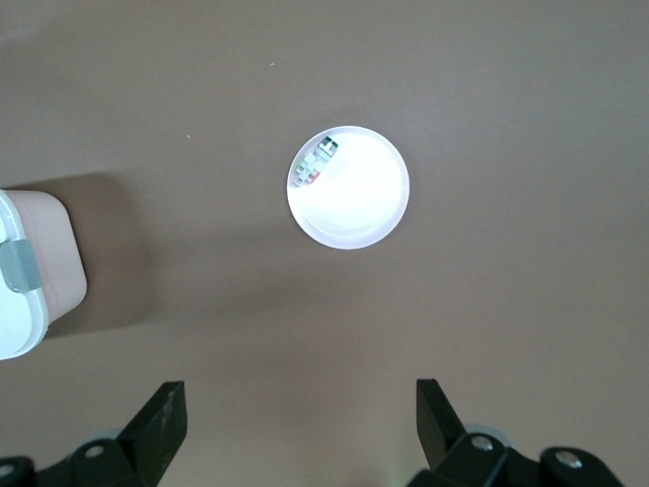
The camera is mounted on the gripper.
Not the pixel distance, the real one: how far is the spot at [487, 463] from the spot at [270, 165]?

55.2 centimetres.

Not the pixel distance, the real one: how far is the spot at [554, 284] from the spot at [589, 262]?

6.4 centimetres.

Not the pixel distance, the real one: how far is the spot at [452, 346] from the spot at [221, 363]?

39.1 centimetres.

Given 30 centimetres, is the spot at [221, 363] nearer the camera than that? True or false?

False.

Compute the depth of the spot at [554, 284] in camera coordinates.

62.4 centimetres.

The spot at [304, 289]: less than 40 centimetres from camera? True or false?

False.

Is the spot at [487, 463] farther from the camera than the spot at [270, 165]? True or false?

False.

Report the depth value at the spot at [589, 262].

61.6 centimetres.

